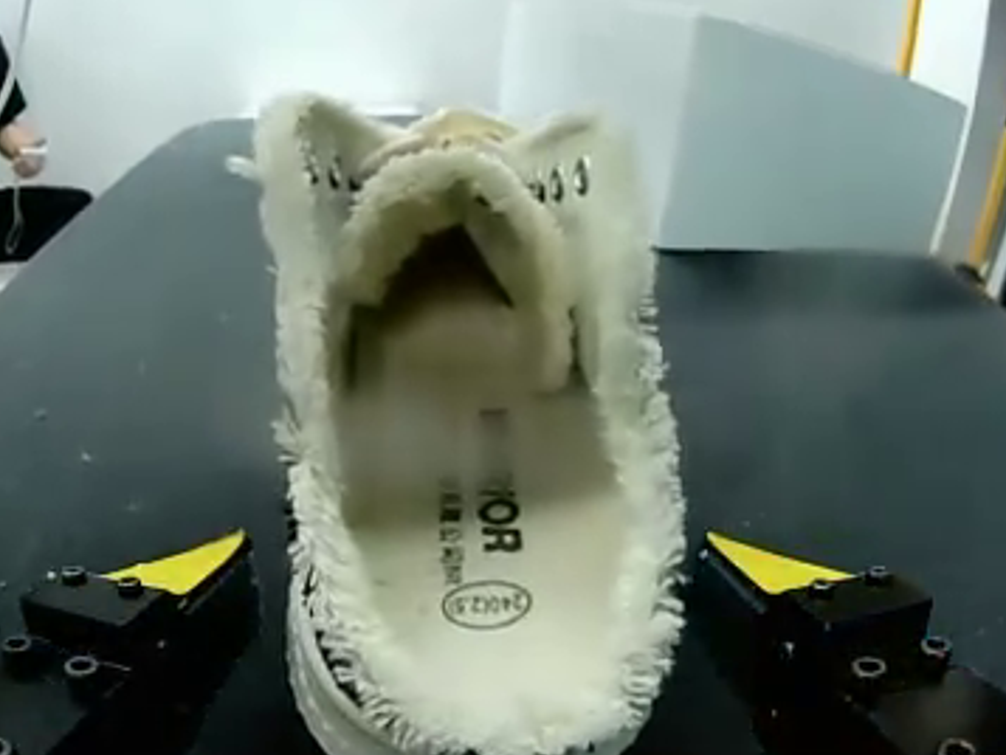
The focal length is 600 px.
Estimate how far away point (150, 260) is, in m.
0.286
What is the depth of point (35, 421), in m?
0.169
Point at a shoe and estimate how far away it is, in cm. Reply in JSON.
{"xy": [474, 432], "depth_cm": 14.9}
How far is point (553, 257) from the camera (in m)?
0.137
